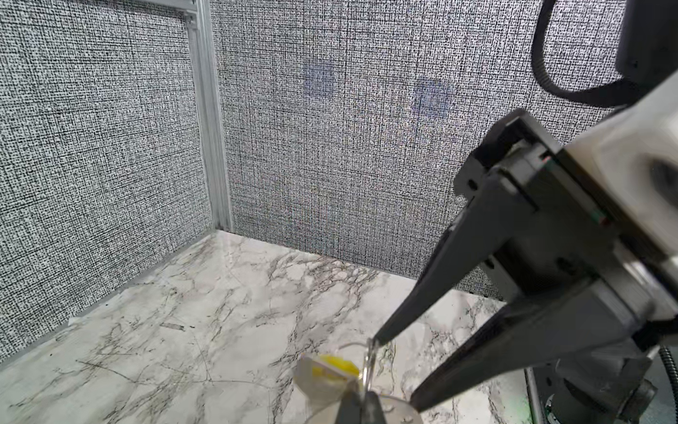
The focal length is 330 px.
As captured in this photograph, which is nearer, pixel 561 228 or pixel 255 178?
pixel 561 228

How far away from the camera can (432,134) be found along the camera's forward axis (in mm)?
638

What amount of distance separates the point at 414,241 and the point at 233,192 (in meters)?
0.48

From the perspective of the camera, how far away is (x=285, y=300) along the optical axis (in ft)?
2.00

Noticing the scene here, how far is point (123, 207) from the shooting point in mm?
649

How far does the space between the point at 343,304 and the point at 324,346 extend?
4.01 inches

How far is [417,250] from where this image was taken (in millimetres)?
733

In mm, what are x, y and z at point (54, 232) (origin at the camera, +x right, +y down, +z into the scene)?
(-455, 32, 548)

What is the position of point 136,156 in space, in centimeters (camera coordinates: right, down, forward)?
(-39.1, -9.9, 65.9)

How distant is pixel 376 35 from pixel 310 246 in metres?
0.47

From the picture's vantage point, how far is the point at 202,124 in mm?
793

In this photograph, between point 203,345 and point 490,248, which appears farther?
point 203,345

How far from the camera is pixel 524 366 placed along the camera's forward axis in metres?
0.11

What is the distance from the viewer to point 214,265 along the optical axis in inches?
27.45

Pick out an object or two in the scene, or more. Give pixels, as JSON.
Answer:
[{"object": "keyring", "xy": [369, 365]}]

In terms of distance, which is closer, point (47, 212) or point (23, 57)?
point (23, 57)

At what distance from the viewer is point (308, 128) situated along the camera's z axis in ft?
2.39

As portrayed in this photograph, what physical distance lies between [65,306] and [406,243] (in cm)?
64.5
